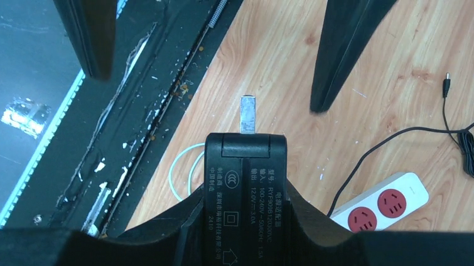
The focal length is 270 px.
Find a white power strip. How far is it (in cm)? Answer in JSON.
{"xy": [397, 196], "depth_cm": 34.3}
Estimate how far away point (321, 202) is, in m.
0.372
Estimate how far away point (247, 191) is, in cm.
9.8
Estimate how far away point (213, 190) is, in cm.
9.8
